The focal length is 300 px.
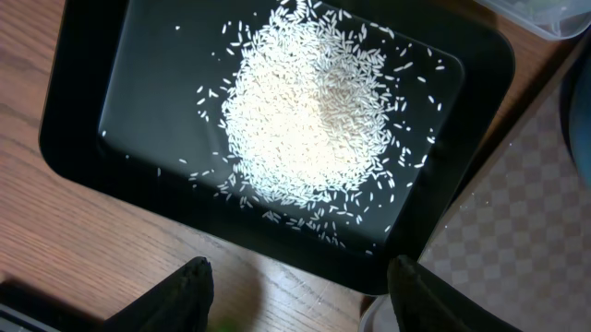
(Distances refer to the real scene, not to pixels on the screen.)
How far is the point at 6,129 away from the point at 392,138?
311 millimetres

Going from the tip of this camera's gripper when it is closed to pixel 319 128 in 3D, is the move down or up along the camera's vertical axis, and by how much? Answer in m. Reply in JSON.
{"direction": "up", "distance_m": 0.061}

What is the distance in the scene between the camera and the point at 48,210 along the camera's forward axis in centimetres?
25.7

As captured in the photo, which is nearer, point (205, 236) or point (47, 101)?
point (47, 101)

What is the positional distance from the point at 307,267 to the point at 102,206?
183mm

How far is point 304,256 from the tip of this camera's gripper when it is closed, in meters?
0.130

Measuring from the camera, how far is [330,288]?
0.841ft

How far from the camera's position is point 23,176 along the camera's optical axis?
0.252 m

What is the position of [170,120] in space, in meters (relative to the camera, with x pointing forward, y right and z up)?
(0.232, -0.099, 0.036)

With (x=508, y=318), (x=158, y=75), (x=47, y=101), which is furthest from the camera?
(x=508, y=318)

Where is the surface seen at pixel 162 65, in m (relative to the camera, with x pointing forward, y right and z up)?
(0.224, -0.102, 0.076)

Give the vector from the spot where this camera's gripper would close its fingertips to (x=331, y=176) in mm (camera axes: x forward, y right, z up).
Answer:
(136, 27, 26)

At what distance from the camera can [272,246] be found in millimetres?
219

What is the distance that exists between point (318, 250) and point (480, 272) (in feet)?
0.439

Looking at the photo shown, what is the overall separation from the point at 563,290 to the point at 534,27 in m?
0.207

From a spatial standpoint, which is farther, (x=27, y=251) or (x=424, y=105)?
(x=27, y=251)

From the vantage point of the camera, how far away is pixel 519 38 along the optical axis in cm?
20.8

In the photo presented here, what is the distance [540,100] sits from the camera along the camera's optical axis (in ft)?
0.695

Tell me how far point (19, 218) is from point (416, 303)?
0.330 metres

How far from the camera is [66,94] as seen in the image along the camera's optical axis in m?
0.202

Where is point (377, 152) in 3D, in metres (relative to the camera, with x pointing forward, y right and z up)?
(0.227, 0.060, 0.011)

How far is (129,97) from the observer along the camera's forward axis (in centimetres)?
23.0

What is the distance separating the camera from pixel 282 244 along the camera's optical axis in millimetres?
226

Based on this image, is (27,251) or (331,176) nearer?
(331,176)

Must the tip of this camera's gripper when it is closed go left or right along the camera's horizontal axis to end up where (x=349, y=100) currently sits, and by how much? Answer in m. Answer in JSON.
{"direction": "right", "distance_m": 0.038}

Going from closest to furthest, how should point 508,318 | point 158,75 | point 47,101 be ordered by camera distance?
point 47,101, point 158,75, point 508,318

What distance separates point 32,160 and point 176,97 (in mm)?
140
